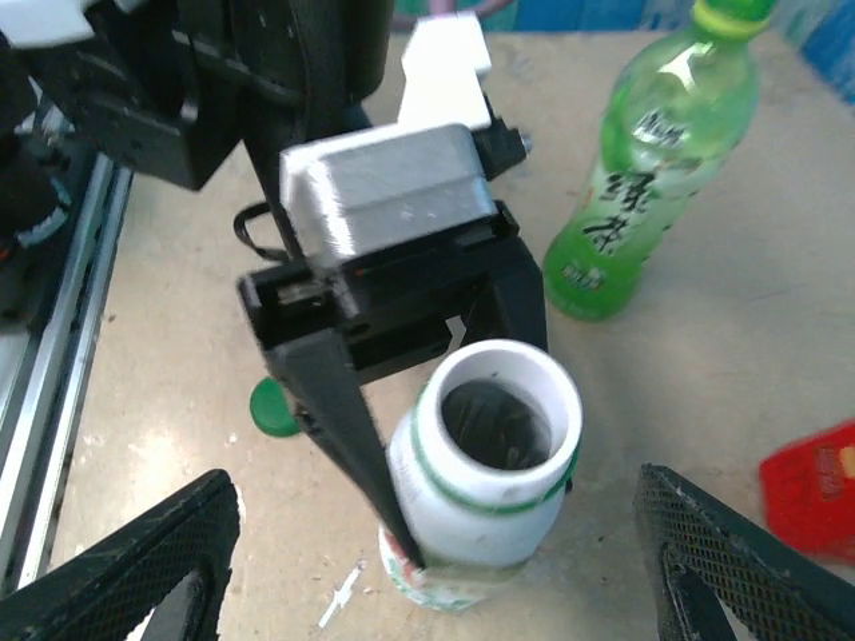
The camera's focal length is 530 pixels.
Suppose the right side of the image were blacked out. Would the round green cap @ (274, 419) be hidden? Return JSON.
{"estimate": "no"}
To slide the yellow-green cap @ (738, 23) horizontally in the image until it touches the round green cap @ (274, 419), which way does the yellow-green cap @ (738, 23) move, right or left? Return JSON.
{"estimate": "left"}
To keep the yellow-green cap @ (738, 23) in the shot while discarding one half, left or right, which half goes? Return JSON.
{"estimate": "left"}
To touch the round green cap @ (274, 419), would the camera have to travel farther than the yellow-green cap @ (738, 23) is from it? Return JSON.
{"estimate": "yes"}
Would the yellow-green cap @ (738, 23) lead if the round green cap @ (274, 419) and the yellow-green cap @ (738, 23) got reeled in toward the camera together? Return JSON.
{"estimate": "yes"}
